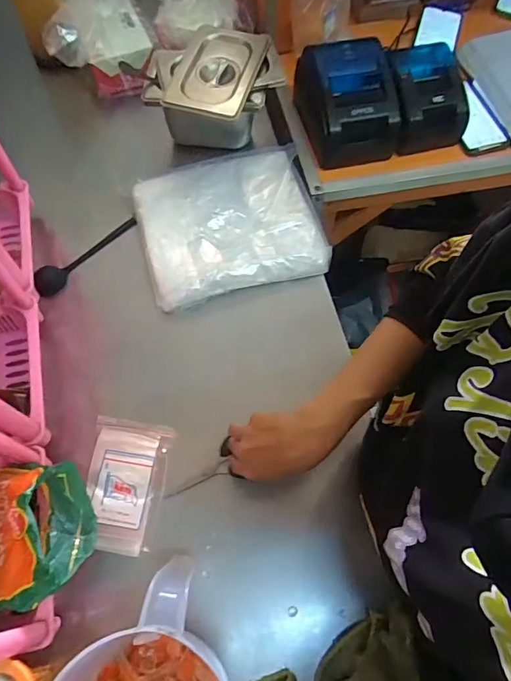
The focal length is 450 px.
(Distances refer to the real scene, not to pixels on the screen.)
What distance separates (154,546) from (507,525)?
1.290ft

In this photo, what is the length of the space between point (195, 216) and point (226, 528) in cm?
43.2

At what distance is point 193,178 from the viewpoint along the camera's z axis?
68.9cm

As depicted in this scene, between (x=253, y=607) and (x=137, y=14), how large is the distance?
955 mm

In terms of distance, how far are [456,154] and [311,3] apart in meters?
0.355

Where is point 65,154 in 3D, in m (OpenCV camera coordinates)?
(-0.447, -0.436, 1.060)

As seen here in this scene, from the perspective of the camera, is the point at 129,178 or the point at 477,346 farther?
the point at 129,178

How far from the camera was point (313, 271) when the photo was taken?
66.0 cm

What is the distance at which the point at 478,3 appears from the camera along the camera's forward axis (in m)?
1.002

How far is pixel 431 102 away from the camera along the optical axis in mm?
752

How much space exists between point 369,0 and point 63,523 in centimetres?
103.9

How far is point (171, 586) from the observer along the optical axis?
0.356m

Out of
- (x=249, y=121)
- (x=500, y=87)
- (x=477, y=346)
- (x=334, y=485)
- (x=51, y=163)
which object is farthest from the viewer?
(x=51, y=163)

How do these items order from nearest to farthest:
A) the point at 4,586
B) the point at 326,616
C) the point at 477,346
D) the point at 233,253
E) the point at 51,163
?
the point at 477,346, the point at 4,586, the point at 326,616, the point at 233,253, the point at 51,163

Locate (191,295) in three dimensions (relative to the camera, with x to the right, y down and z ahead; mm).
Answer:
(-88, -60, 620)

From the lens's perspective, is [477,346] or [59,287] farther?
[59,287]

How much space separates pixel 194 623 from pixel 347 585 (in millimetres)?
171

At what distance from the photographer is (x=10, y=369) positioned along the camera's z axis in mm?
585

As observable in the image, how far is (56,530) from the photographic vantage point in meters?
0.438

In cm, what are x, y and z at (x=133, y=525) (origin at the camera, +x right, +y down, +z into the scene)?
(-13.8, 21.0, 49.4)

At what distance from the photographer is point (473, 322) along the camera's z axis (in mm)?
337

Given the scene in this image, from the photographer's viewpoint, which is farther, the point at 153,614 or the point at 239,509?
the point at 239,509

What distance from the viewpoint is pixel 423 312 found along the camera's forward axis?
40.8 centimetres
